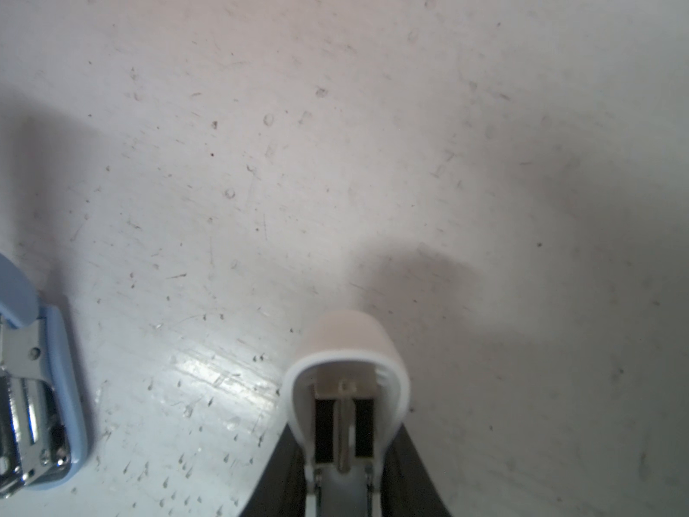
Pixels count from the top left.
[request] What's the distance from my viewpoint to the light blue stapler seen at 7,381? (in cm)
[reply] 9.2 cm
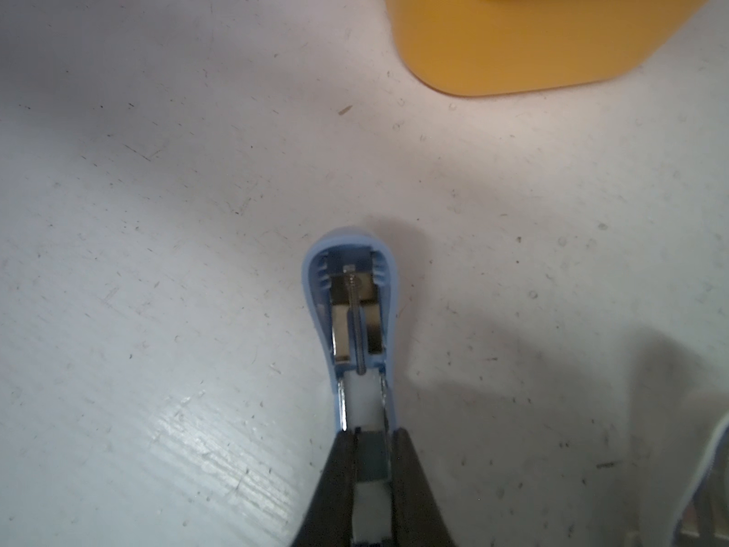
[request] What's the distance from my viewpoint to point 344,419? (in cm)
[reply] 11.6 cm
